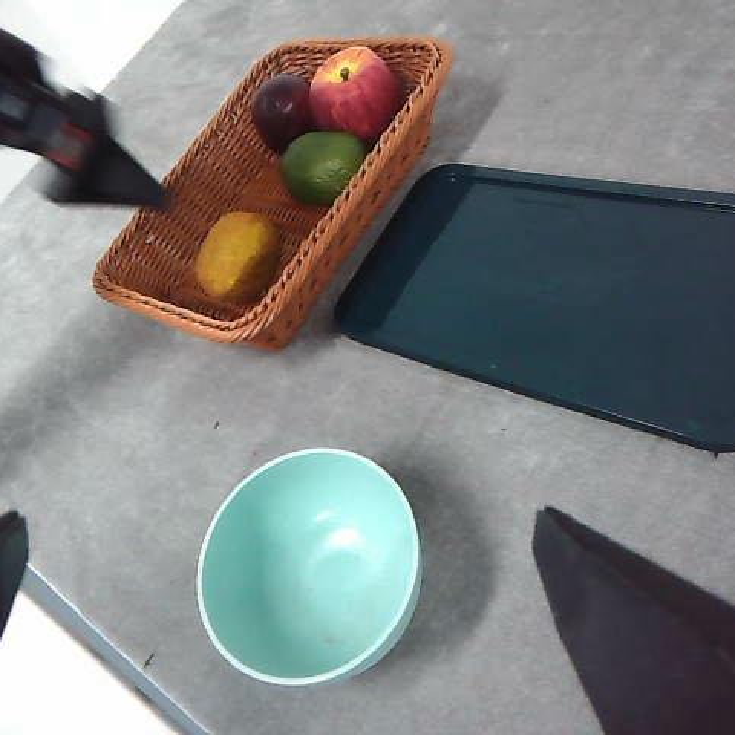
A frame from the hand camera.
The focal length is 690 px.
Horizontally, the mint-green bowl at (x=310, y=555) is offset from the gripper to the right.
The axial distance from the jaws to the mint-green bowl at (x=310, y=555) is 22.7 cm.
